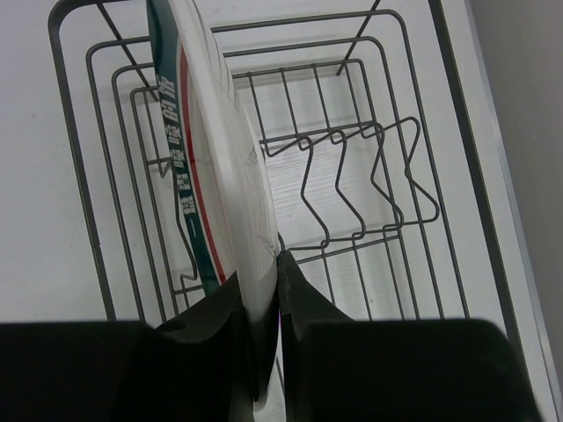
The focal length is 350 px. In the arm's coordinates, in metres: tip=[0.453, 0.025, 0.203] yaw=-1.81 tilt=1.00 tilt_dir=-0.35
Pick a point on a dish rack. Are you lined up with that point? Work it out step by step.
Dish rack: pixel (311, 156)
Spot straight below the gripper: (246, 256)
Error right in the image ≈ 0.060 m
Error up in the image ≈ 0.094 m
Image right, in the arm's axes = (cos(yaw), sin(yaw)) = (cos(-1.81), sin(-1.81)) = (-0.237, -0.972)
Image up, in the arm's axes = (-sin(yaw), cos(yaw)) = (0.972, -0.237)
Move = error right × image right + error up × image up = 0.060 × (-0.237, -0.972) + 0.094 × (0.972, -0.237) = (0.077, -0.081) m
New position = tip + move = (0.453, 0.025) + (0.077, -0.081) = (0.530, -0.056) m
Distance to move = √(0.077² + (-0.081)²) = 0.112 m
Lined up (within 0.02 m)? 0.112 ≥ 0.02, so no
